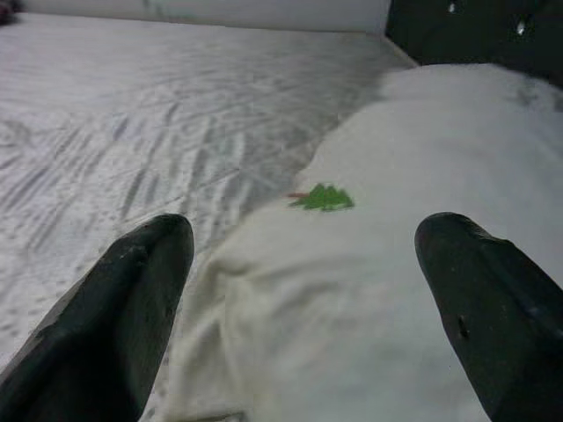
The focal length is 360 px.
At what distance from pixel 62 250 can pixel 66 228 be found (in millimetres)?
37

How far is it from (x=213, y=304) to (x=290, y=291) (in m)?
0.077

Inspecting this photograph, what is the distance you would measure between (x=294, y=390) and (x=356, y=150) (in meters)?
0.209

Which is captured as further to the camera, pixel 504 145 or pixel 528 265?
pixel 504 145

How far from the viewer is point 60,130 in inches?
23.60

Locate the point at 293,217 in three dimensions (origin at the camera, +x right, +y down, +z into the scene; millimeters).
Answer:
(8, 5, 273)

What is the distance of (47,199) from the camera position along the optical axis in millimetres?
459

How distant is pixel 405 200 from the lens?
0.262 metres

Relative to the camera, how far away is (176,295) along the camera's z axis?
0.091 m

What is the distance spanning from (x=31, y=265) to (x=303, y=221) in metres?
0.302

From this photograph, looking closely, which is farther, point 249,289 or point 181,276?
point 249,289

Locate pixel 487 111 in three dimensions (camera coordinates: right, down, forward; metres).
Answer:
(0.202, -0.099, 0.349)

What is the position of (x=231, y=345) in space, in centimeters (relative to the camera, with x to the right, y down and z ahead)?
(-3.8, 10.0, 26.6)

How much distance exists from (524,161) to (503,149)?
1.8cm

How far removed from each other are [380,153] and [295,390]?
202mm

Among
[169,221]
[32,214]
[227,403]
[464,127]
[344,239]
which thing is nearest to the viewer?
[169,221]

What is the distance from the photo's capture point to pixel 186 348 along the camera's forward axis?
0.297 meters

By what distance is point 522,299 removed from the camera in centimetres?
6.1

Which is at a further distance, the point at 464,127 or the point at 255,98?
the point at 255,98

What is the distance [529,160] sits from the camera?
287 mm

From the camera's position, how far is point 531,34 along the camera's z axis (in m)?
0.622

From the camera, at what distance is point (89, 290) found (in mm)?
61

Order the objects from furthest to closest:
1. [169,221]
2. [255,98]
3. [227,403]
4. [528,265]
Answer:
[255,98] → [227,403] → [169,221] → [528,265]
